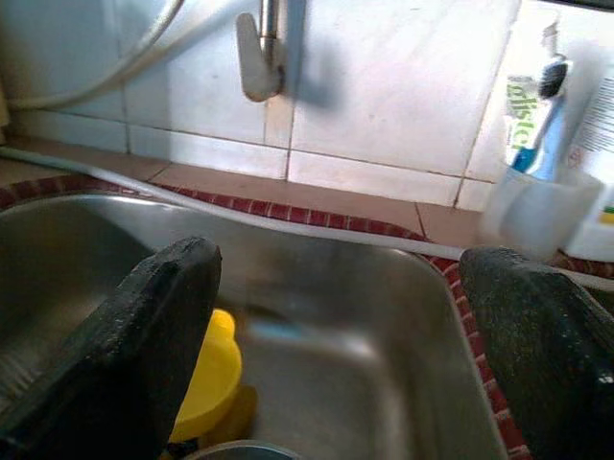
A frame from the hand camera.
Query: Tell me the distance from the viewpoint to the spot at pixel (x=357, y=421). Answer in m.
Result: 0.349
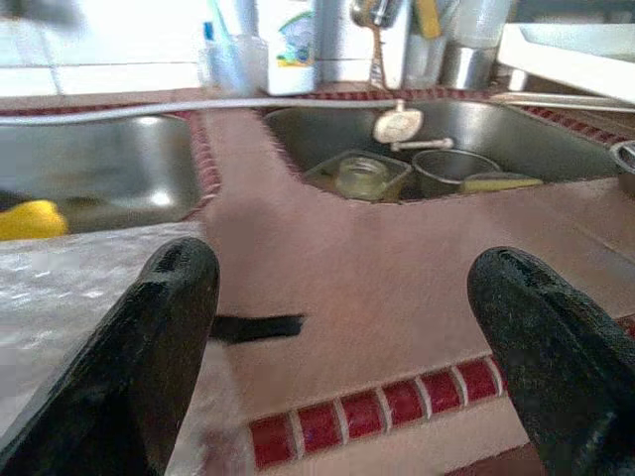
Query: Tell me the distance from the viewpoint to the spot at pixel (x=444, y=104). Answer in m.
Result: 0.638
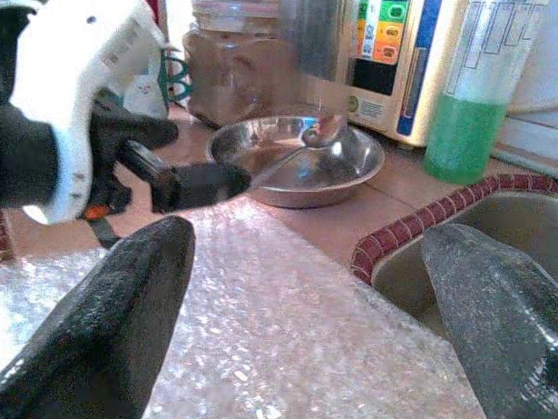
Query: Tell me the distance from the viewpoint to the spot at pixel (x=465, y=106). Answer in m.
Result: 0.339
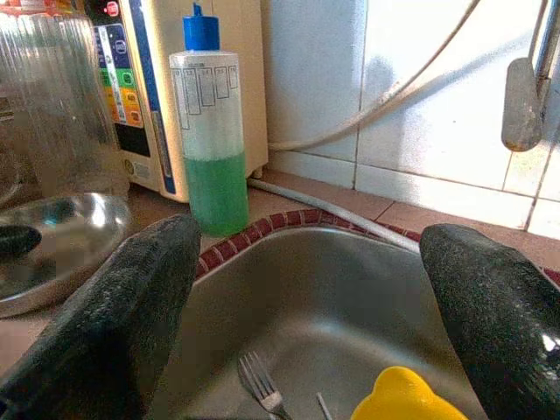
Query: Tell me the distance from the viewpoint to the spot at pixel (x=502, y=395). Answer in m.
Result: 0.067
